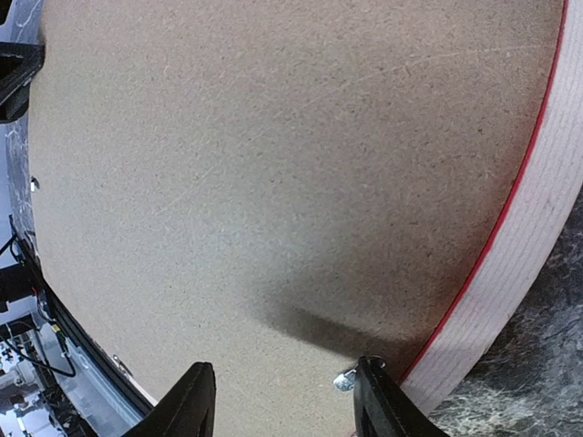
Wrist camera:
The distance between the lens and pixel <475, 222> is 71 millimeters.
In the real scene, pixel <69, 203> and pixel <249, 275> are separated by 163 millimeters, point to point.
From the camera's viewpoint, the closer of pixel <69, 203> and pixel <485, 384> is pixel <485, 384>.
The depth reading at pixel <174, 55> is 106 millimeters.
